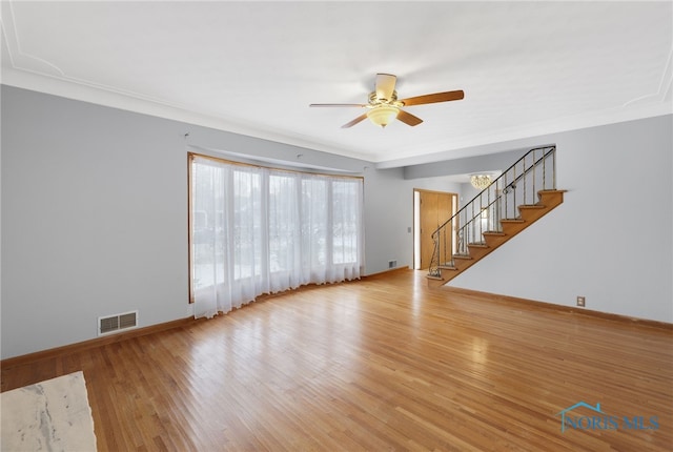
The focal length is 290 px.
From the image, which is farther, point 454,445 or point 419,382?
point 419,382

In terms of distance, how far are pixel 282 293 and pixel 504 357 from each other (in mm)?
3629

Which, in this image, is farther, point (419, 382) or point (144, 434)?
point (419, 382)

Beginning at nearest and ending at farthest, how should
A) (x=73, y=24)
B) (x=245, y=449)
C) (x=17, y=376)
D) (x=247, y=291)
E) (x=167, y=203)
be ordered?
(x=245, y=449), (x=73, y=24), (x=17, y=376), (x=167, y=203), (x=247, y=291)

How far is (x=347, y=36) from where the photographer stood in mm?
2227

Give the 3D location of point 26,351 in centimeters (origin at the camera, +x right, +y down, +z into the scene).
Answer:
(-300, 122, 281)

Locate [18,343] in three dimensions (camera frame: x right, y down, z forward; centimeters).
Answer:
(-304, 112, 277)

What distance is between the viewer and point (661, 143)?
3639 mm

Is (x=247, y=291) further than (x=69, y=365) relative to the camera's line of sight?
Yes

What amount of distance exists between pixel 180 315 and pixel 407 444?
321 centimetres

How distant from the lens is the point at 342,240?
246 inches

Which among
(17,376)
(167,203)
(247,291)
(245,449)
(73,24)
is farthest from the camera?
(247,291)

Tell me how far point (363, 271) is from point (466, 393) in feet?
14.3

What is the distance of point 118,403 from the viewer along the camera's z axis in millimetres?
2213

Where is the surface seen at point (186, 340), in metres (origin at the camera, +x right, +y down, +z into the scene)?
(-1.75, 1.33, 3.39)

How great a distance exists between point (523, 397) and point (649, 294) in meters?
3.01

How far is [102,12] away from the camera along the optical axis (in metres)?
2.00

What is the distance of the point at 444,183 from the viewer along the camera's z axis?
28.5ft

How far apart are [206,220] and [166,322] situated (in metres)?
1.42

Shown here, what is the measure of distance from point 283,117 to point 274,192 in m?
1.54

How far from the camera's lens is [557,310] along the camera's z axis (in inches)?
172

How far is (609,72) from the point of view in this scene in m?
2.86

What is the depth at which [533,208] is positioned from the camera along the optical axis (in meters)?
4.59
